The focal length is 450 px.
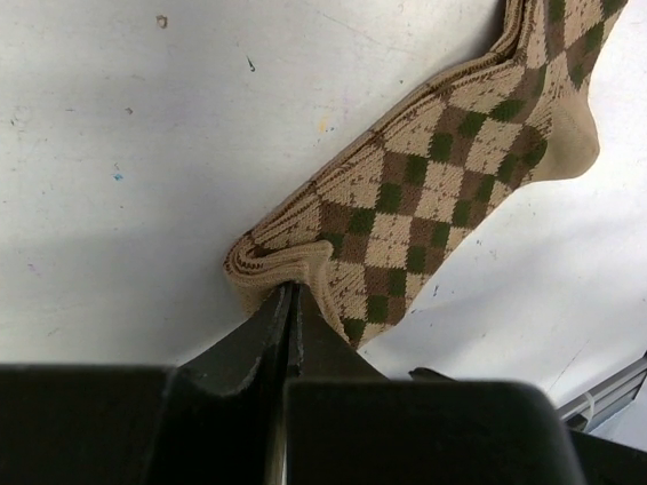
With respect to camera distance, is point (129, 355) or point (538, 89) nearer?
point (129, 355)

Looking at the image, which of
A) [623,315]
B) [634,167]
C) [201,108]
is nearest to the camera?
[201,108]

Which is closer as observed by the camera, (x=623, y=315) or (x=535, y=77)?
(x=535, y=77)

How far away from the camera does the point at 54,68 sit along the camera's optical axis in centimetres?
9.8

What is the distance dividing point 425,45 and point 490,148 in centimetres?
5.5

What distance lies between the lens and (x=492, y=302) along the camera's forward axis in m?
0.27

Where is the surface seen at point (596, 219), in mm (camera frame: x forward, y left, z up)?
(305, -184, 16)

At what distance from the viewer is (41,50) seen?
9.5 cm

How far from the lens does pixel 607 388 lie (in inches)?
20.14

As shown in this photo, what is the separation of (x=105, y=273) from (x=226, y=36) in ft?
0.24

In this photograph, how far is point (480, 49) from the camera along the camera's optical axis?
0.17m

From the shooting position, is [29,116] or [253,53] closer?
[29,116]

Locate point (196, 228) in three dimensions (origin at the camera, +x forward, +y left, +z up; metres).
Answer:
(0.135, 0.039, 0.004)

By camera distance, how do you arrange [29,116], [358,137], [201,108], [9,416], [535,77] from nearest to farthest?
[9,416] < [29,116] < [201,108] < [358,137] < [535,77]

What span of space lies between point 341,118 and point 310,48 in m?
0.03

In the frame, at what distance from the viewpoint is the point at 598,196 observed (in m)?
0.29

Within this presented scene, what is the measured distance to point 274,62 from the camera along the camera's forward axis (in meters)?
0.13

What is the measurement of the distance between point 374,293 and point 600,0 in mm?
152

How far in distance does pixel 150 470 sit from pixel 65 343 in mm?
116

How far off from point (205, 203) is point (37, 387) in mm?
104

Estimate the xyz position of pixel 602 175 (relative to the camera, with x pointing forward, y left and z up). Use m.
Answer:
(0.282, -0.175, 0.042)

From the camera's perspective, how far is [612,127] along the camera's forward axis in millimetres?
263

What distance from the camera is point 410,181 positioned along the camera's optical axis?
170 mm
